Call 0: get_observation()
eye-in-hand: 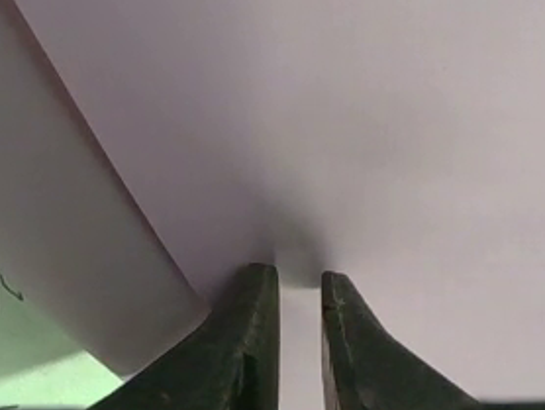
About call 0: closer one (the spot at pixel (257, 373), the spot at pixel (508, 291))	the spot at pixel (257, 373)
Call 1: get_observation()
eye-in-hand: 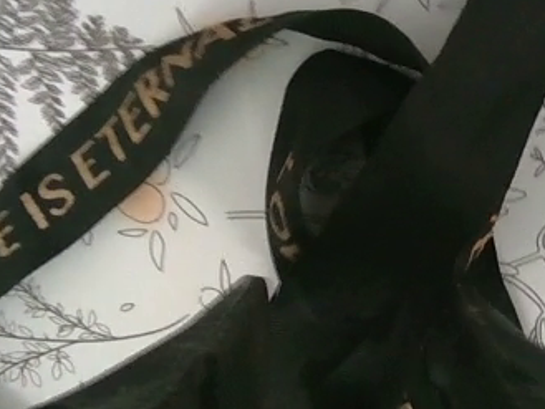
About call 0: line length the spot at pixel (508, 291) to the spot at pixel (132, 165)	11 cm
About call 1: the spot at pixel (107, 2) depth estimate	15 cm
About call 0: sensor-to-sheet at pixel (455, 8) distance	14 cm
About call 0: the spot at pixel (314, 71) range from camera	13 cm
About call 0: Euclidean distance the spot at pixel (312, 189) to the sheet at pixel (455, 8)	4 cm
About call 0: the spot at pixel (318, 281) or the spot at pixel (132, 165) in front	the spot at pixel (132, 165)
